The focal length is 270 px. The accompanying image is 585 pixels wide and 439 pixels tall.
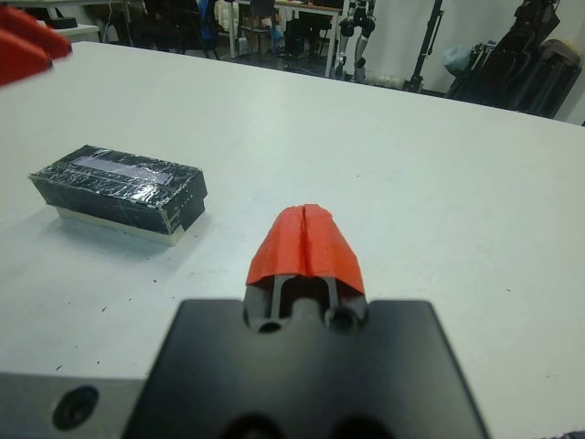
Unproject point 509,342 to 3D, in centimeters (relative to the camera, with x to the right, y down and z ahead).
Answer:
(12.9, 6.5, 16.7)

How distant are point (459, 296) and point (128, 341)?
0.209 meters

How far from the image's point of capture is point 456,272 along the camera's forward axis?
0.680 feet

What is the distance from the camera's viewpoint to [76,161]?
20.6 centimetres

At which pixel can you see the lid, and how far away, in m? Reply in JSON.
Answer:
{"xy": [117, 179], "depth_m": 0.194}

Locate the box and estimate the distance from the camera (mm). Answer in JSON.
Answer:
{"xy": [120, 226], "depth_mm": 202}

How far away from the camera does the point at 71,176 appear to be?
194mm

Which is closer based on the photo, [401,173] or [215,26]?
[401,173]

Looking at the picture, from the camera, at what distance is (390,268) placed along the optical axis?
0.204 metres

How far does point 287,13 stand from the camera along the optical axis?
309.2 centimetres

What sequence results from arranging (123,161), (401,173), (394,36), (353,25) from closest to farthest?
(123,161)
(401,173)
(353,25)
(394,36)

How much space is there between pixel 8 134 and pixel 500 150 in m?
0.639

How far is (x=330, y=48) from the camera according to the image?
9.210ft

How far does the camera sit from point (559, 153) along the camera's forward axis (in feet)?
1.310

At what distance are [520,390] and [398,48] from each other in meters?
3.403

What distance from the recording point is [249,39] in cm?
329.2

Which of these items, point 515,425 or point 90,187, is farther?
point 90,187

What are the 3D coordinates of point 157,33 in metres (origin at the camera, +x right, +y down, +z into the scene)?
(-1.284, -1.817, 2.403)

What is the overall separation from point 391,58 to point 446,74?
0.574 metres
